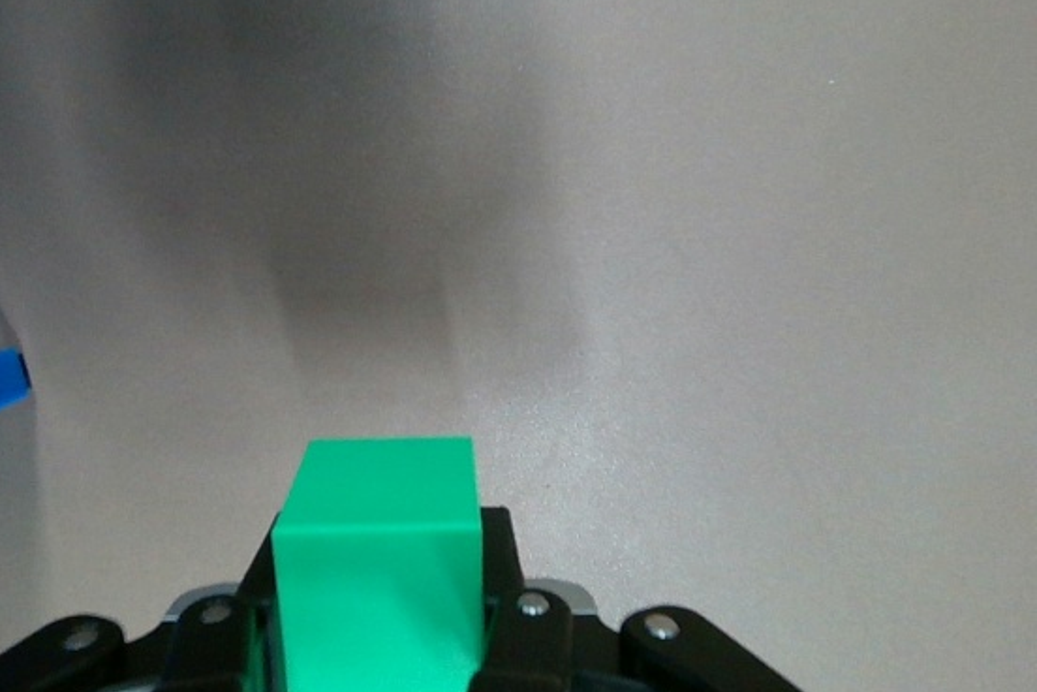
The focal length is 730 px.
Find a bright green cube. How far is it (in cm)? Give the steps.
Pixel: (380, 523)
Opposite edges: (277, 573), (482, 569)
Apparent span = √((482 − 277)² + (573 − 569)²) = 205 px
Actual span ≈ 3.4 cm
Distance = focal length × actual span ÷ apparent span = 730 × 3.4 ÷ 205 = 12.1 cm
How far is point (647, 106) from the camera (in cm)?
22.5
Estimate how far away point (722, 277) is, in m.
0.229
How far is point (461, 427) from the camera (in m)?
0.237
